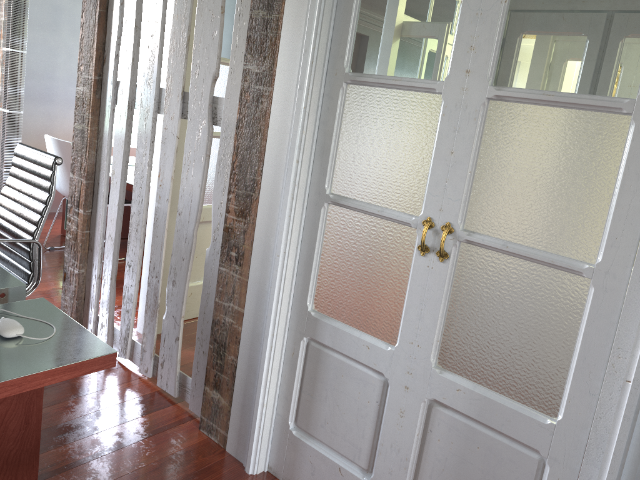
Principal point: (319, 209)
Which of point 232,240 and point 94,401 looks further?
point 94,401

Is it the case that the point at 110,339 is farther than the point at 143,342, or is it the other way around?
the point at 110,339

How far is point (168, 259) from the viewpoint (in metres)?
3.14

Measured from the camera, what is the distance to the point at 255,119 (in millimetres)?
2062

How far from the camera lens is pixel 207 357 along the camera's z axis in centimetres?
237

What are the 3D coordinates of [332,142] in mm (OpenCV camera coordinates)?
(42, -227, 1892)

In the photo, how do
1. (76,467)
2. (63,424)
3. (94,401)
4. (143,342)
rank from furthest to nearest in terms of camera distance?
(143,342), (94,401), (63,424), (76,467)

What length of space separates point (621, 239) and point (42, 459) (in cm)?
207

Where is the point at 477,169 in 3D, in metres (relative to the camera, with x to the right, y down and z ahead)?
(0.45, -0.11, 1.58)

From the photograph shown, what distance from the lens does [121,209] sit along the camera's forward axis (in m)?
2.78

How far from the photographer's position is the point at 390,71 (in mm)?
1749

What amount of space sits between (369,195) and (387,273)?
0.26 meters

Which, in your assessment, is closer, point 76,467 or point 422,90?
point 422,90

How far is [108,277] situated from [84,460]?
1015mm

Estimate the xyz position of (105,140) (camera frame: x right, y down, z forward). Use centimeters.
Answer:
(-109, -35, 283)

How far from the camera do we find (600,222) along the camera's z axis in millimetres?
1378

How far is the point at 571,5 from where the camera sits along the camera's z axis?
1400mm

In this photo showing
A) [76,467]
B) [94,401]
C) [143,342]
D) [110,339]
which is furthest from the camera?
[110,339]

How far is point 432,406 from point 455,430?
9cm

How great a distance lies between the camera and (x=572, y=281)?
1426 millimetres

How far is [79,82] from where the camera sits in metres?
2.89

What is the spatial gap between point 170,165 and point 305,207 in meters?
0.82

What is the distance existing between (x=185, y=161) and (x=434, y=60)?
1.23 metres
